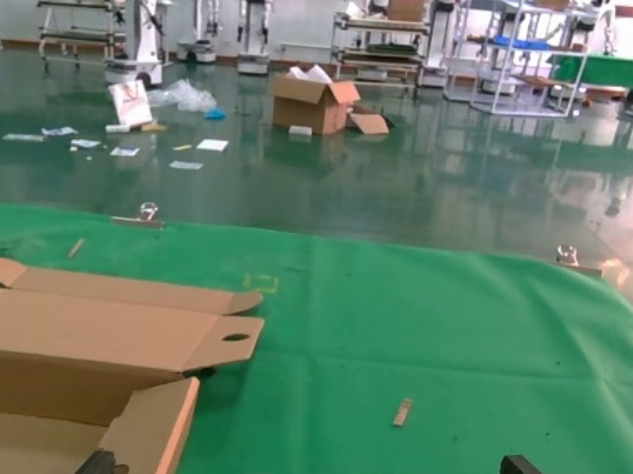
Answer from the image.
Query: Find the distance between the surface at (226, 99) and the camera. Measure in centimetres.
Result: ~477.9 cm
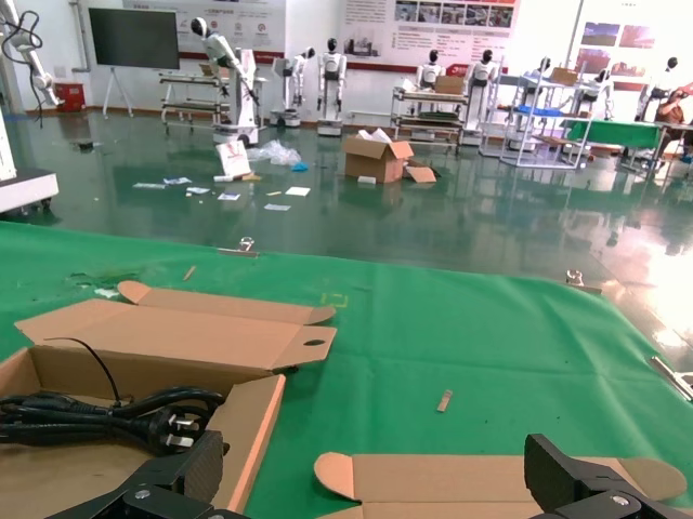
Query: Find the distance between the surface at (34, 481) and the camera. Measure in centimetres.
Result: ~33.1 cm
